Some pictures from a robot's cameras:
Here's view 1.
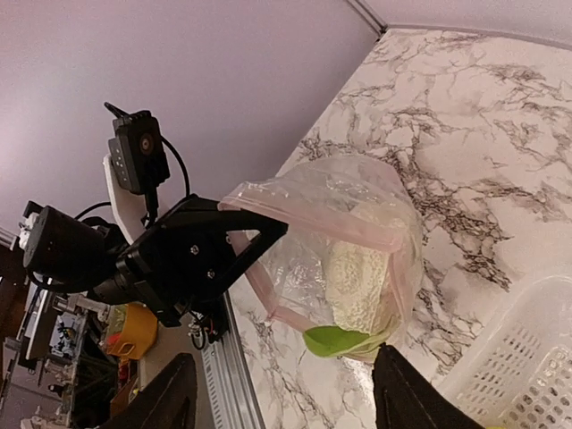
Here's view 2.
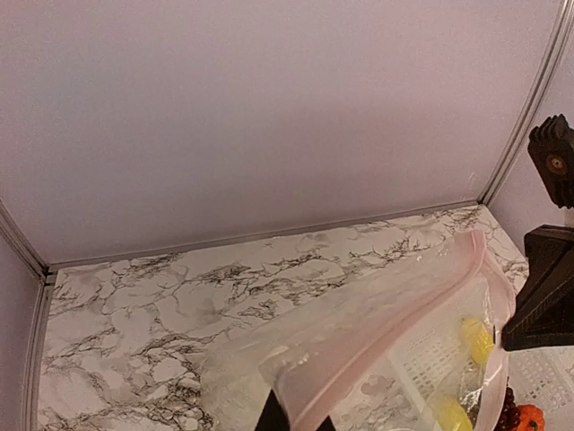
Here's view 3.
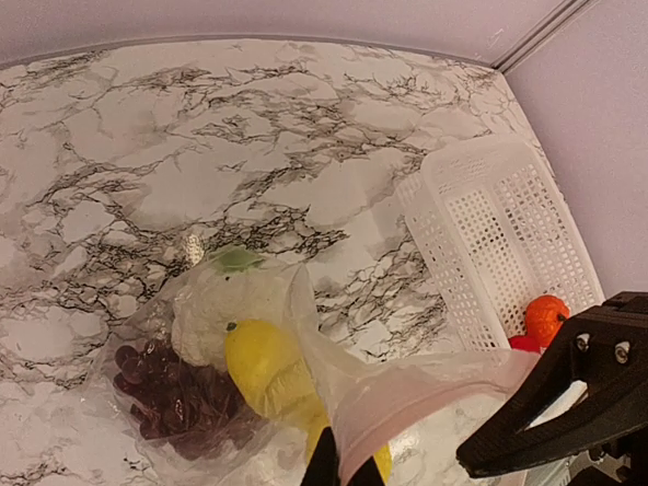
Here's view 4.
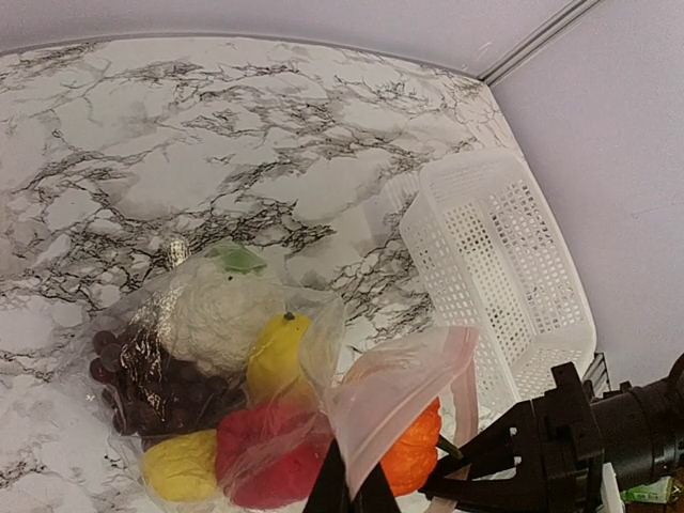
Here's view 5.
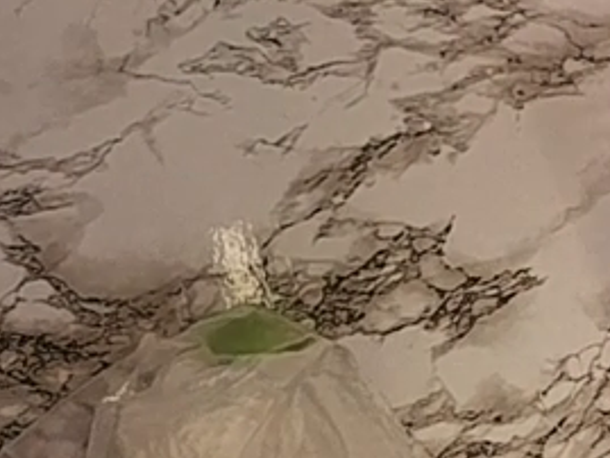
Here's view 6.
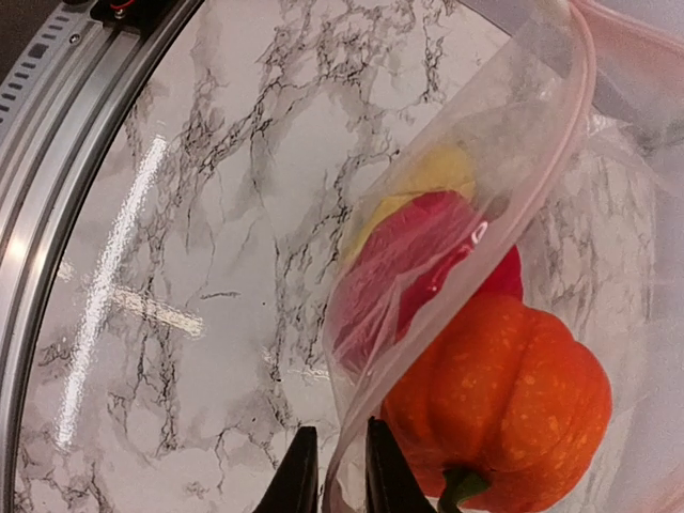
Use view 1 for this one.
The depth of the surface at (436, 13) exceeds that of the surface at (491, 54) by 10.4 centimetres.
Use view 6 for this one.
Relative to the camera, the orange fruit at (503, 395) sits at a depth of 8.4 centimetres.
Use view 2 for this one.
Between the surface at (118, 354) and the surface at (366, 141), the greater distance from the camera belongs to the surface at (366, 141).
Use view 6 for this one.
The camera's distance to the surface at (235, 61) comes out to 27.1 centimetres.
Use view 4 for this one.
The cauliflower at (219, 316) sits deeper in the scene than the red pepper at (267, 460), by 9.8 centimetres.
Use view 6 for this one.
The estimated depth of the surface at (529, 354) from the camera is 8.8 centimetres.
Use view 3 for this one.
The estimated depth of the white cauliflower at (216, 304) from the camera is 31.2 centimetres.
